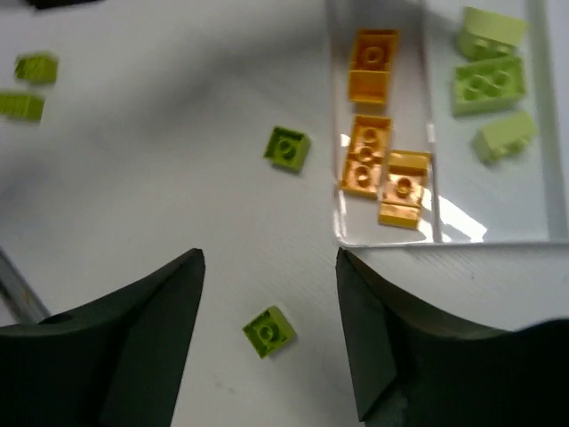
Prompt: Between point (x=279, y=252) and point (x=360, y=348), which is at greater depth?
Response: point (x=279, y=252)

Prompt: Between point (x=268, y=148) and point (x=63, y=109), which is at greater depth?
Response: point (x=63, y=109)

Prompt: Between point (x=23, y=302) and point (x=500, y=305), which is at greater depth?
Response: point (x=23, y=302)

Prompt: Distance of point (x=9, y=196) from the lens (cm)?
Response: 44.8 cm

Prompt: Work out how far point (x=63, y=109) is from point (x=360, y=348). In cm, please.
Response: 47.7 cm

Prompt: Distance of point (x=23, y=302) relative to point (x=279, y=252) (cm)?
Response: 33.6 cm

Prompt: Measure how far point (x=500, y=305) and point (x=268, y=148) are from each other. In cm, please.
Response: 22.9 cm

